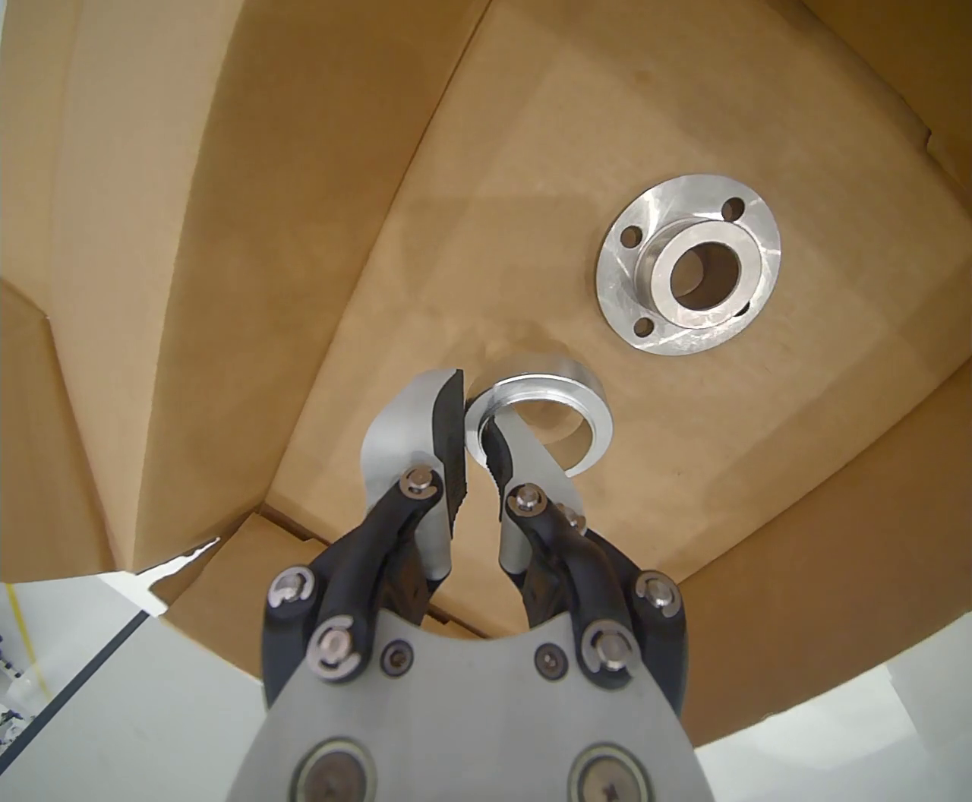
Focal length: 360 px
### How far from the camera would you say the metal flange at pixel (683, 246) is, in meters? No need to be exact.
0.10 m

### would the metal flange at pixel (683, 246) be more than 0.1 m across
nope

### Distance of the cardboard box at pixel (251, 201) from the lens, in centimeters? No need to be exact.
9 cm

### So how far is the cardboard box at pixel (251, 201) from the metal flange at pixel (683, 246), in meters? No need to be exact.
0.12 m

